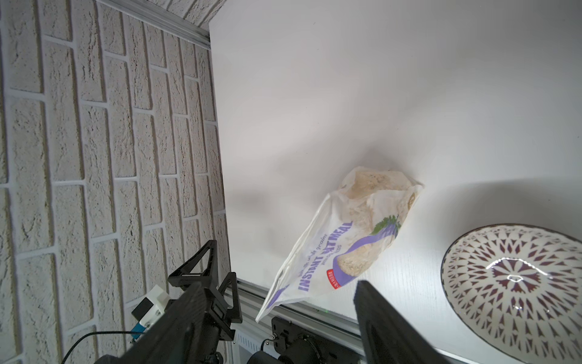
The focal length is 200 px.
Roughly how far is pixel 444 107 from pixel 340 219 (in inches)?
8.25

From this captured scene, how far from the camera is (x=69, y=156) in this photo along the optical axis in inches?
16.21

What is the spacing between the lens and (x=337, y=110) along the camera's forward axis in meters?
0.355

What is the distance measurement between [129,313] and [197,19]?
2.414 feet

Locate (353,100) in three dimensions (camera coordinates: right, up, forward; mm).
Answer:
(115, 121, 334)

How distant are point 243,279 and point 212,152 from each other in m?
0.362

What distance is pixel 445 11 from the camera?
0.253m

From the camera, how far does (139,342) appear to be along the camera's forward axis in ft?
0.205

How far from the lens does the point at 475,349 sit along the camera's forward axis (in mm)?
242

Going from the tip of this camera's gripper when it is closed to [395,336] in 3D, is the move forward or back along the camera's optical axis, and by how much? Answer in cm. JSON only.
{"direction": "back", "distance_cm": 3.1}

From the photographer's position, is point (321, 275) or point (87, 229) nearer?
point (321, 275)

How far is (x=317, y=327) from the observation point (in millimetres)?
387

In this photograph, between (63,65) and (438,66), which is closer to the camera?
(438,66)

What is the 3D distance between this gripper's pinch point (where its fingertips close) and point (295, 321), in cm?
39.2

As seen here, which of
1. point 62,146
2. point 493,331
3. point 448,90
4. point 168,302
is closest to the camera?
point 493,331

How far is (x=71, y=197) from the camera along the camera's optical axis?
0.405 meters

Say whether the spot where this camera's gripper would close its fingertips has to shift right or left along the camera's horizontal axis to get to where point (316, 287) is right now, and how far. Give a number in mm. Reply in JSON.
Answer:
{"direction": "right", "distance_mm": 35}

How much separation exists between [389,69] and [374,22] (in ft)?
0.249

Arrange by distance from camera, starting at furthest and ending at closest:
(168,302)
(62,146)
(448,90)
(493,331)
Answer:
(62,146) > (168,302) > (448,90) > (493,331)

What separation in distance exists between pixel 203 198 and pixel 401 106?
533 mm

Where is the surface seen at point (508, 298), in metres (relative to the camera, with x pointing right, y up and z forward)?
(0.227, -0.111, 0.205)

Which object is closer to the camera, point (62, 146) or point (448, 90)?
point (448, 90)

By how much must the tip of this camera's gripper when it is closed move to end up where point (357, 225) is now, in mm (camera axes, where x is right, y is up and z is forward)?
(66, 12, 91)

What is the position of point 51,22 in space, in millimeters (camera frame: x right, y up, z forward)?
(-473, 297, 413)

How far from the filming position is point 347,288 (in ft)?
1.150

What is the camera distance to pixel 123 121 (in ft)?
1.585

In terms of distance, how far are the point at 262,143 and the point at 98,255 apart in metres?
0.409
